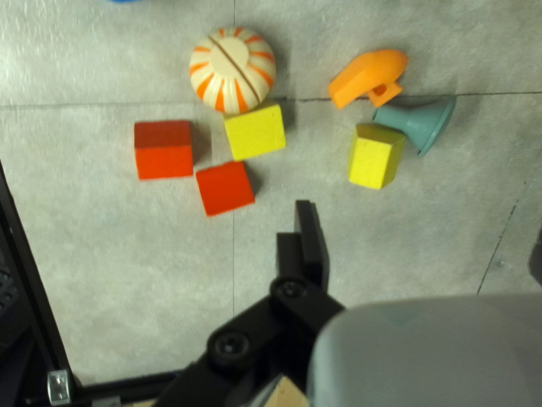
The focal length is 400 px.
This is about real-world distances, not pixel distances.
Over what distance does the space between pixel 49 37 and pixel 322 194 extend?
0.242 m

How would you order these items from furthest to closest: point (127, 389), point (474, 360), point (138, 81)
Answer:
1. point (127, 389)
2. point (138, 81)
3. point (474, 360)

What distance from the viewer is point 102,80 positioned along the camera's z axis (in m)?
0.272

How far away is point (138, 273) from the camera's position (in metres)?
0.366

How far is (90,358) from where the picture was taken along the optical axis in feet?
1.339

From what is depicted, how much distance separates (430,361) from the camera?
69 millimetres

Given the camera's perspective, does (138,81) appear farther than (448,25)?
No

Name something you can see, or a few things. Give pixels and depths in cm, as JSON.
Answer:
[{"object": "faceted yellow block", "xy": [374, 156], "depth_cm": 31.6}]

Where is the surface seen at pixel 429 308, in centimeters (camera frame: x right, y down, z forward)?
(3.1, 2.1, 8.0)

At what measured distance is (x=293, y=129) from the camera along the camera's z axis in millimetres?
326

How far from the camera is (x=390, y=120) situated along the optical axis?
320 millimetres

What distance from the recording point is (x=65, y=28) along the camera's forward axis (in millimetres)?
251

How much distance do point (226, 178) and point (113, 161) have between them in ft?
0.289

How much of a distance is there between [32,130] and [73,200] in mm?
61

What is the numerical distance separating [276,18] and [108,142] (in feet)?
0.494

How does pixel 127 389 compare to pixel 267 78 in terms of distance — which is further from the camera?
pixel 127 389

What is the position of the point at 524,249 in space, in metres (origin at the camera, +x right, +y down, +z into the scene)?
(0.298, 0.054, 0.481)

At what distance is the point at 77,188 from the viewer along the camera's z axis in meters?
0.309
